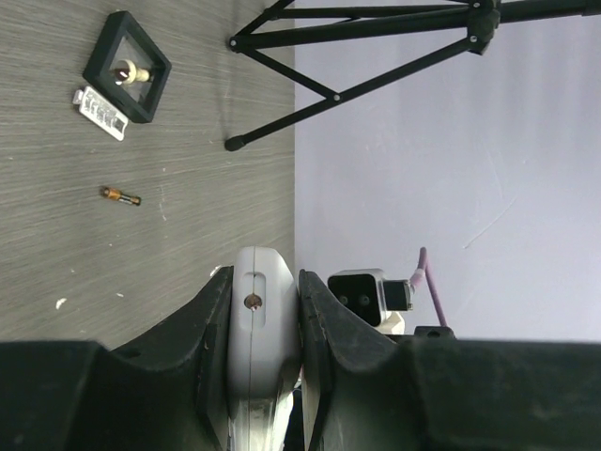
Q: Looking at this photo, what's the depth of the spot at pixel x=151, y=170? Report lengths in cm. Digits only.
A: 41
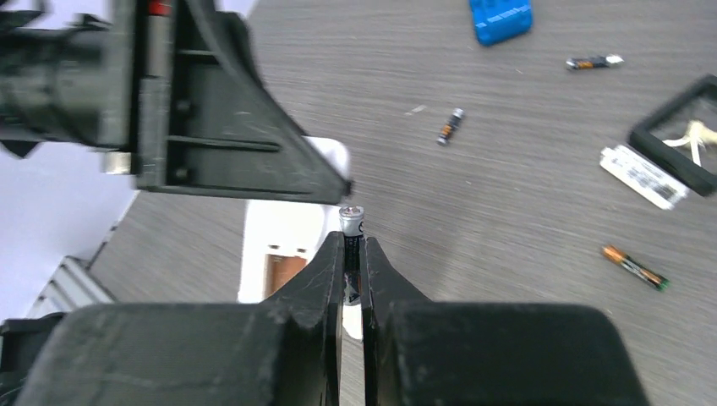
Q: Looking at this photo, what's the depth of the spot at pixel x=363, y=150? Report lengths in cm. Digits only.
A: 43
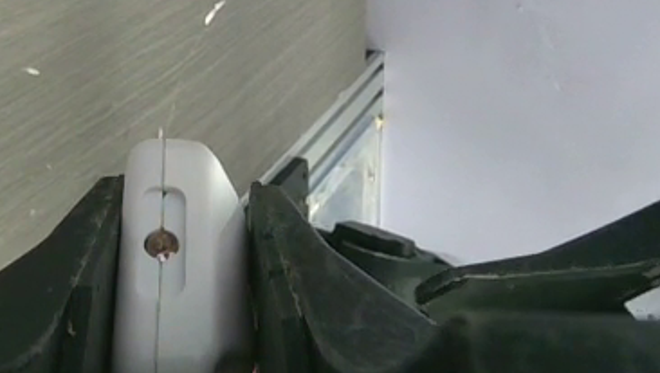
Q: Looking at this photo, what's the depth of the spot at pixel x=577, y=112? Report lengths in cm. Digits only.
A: 77
